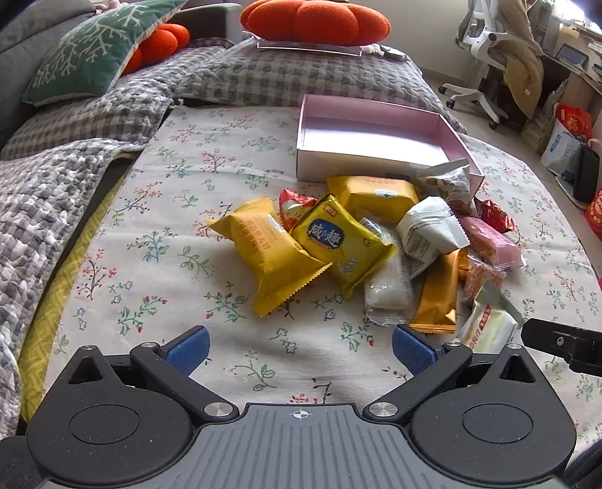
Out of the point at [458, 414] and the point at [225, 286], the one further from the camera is the point at [225, 286].
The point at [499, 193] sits 36.7 centimetres from the camera.
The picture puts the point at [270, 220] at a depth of 24.0 centimetres.
